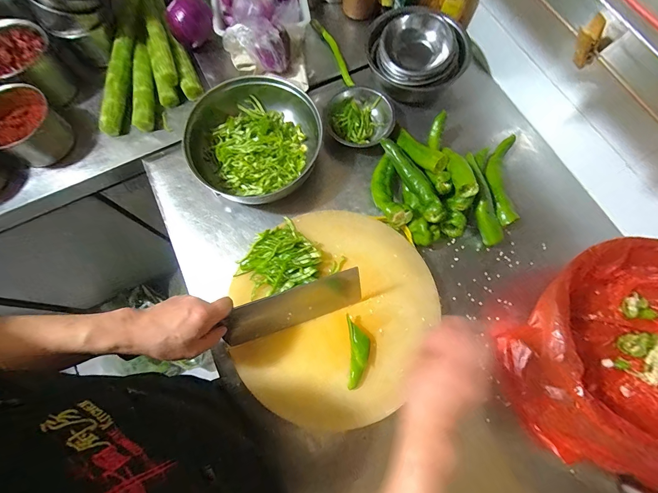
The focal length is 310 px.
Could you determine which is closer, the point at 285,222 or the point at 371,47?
the point at 285,222

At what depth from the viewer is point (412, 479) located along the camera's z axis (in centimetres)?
29.8

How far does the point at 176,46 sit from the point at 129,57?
148 millimetres

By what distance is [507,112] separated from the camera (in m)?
0.763

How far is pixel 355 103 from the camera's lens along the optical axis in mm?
663

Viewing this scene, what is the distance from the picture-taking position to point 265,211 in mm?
625

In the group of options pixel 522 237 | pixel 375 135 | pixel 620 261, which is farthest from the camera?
pixel 375 135

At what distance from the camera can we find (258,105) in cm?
65.5

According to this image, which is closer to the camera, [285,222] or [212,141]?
[285,222]

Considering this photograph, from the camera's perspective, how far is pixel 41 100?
0.628 metres

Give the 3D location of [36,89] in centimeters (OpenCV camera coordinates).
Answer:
(-57.9, -31.2, 60.6)

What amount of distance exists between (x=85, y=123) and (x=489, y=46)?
922mm

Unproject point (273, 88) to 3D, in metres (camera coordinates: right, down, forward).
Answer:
(-0.114, -0.325, 0.626)

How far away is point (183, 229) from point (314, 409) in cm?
41.5

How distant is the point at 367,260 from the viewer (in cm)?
54.9

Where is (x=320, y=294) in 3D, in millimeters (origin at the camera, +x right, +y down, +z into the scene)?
(-13, 79, 502)

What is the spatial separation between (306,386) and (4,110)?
807 mm

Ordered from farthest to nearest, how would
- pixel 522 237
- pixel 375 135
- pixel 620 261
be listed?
pixel 375 135 → pixel 522 237 → pixel 620 261

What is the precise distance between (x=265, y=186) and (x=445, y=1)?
554 mm

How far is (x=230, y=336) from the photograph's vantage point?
0.493 m

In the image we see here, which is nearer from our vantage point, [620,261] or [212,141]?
[620,261]

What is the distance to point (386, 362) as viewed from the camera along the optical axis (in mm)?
506

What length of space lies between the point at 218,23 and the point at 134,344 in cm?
71.8
